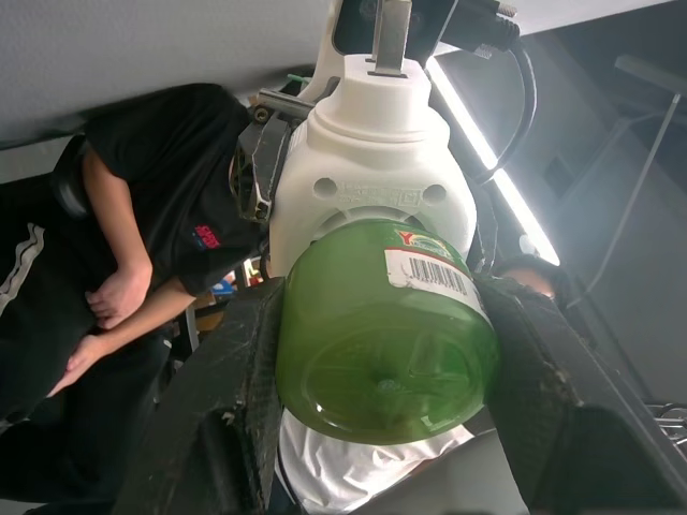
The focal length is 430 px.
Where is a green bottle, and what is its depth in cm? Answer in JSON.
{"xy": [388, 358], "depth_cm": 7.2}
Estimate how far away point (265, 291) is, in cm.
8.5
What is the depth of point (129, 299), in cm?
84.2
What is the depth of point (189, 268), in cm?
88.8
